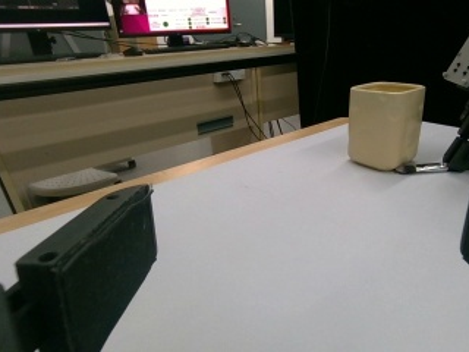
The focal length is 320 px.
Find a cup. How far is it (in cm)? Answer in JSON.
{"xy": [386, 123], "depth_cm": 41.6}
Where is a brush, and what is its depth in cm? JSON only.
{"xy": [419, 167], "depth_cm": 43.8}
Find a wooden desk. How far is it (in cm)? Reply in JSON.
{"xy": [129, 110], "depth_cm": 135.9}
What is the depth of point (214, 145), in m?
2.216
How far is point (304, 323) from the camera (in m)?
0.222
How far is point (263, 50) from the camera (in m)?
1.434
